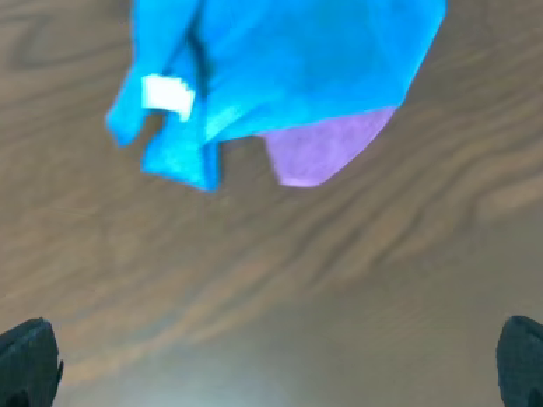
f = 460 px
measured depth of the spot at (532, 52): 33.0 cm.
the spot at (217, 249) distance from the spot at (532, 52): 27.3 cm.
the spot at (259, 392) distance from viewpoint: 31.0 cm.
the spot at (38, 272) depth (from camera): 33.3 cm.
